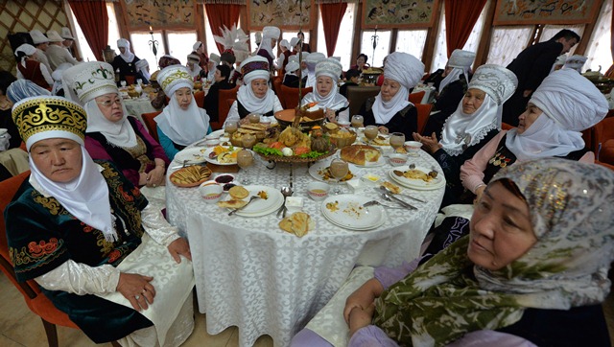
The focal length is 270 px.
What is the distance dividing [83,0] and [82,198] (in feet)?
41.3

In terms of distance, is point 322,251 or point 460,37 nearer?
point 322,251

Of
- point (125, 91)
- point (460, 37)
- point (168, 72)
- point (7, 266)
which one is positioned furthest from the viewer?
point (460, 37)

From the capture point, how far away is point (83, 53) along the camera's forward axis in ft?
35.7

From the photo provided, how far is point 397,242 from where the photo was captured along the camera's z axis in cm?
159

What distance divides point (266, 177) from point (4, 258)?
1.50 m

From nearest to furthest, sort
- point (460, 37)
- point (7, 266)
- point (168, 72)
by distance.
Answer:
point (7, 266) → point (168, 72) → point (460, 37)

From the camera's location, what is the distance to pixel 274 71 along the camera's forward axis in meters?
10.5

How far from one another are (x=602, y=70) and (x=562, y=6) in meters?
2.45

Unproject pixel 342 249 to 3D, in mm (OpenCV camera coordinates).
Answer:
(197, 418, 1481)

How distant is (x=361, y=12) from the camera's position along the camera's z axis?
1117cm

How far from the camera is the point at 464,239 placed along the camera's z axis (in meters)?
1.21

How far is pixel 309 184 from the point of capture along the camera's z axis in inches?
71.4

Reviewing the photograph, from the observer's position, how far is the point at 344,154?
2275mm

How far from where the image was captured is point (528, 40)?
9.66 meters

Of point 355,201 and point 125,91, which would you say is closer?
point 355,201

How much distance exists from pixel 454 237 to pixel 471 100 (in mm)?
1680

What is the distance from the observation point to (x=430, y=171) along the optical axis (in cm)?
209

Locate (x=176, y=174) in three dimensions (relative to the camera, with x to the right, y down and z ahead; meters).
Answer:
(-0.92, 0.01, 1.89)

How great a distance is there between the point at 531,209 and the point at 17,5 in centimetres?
1414

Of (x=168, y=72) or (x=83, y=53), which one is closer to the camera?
(x=168, y=72)

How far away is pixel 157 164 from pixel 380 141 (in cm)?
226

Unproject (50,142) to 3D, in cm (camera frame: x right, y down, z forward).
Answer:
(-131, -16, 138)
